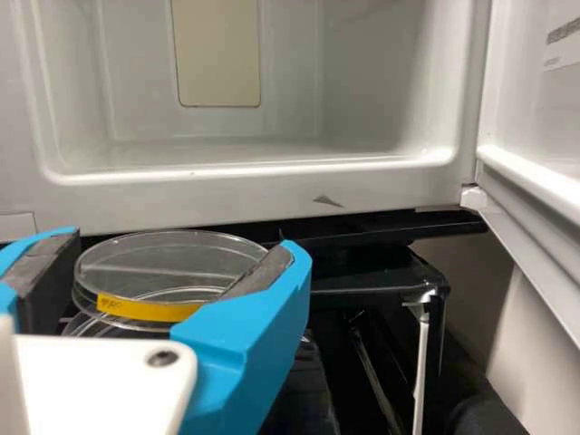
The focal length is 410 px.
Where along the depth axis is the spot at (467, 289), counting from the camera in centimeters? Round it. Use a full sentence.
Along the camera's viewing axis, the spot at (467, 289) is 37 centimeters out.

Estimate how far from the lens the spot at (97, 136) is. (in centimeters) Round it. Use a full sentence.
The camera's distance to the spot at (97, 136) comes out to 40 centimeters.

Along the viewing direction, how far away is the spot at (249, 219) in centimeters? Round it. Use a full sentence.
In this image, the depth of the spot at (249, 219) is roughly 26 centimeters.

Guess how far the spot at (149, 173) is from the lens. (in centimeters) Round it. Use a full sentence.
In this image, the depth of the spot at (149, 173) is roughly 24 centimeters.

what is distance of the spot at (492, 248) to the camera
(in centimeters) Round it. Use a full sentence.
The camera is separated from the spot at (492, 248) by 34 centimeters.

